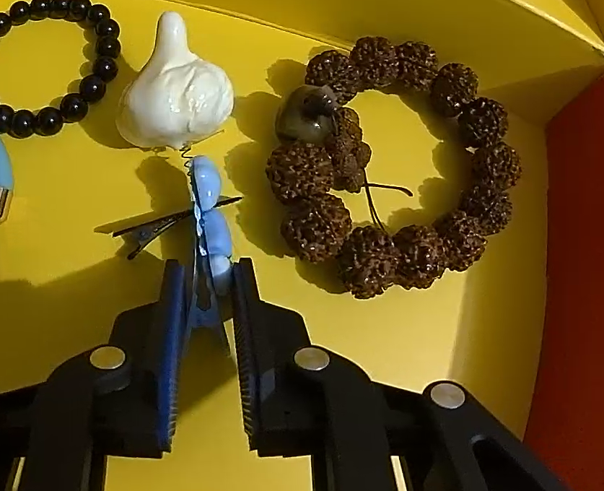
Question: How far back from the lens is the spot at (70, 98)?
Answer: 5.1 inches

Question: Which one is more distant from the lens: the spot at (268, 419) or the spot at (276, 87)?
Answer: The spot at (276, 87)

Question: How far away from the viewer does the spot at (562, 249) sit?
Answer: 6.2 inches

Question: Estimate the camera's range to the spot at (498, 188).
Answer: 5.7 inches

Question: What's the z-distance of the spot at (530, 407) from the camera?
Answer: 5.8 inches

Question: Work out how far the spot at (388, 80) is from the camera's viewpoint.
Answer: 6.0 inches

